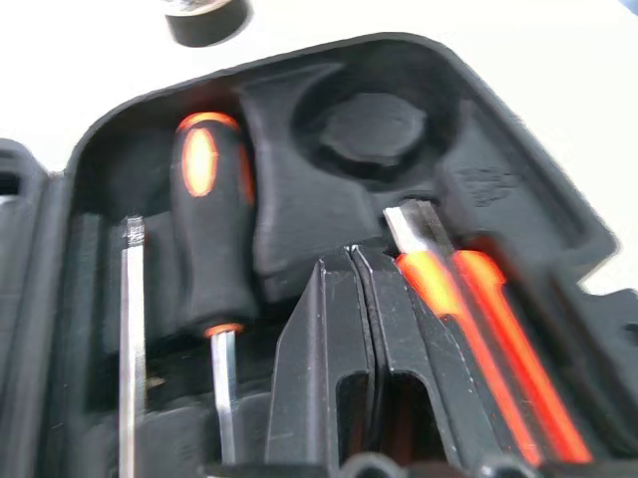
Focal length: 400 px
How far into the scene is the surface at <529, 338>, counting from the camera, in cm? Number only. 9.0
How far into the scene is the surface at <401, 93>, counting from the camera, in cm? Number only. 14.1
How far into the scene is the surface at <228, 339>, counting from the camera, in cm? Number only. 10.1
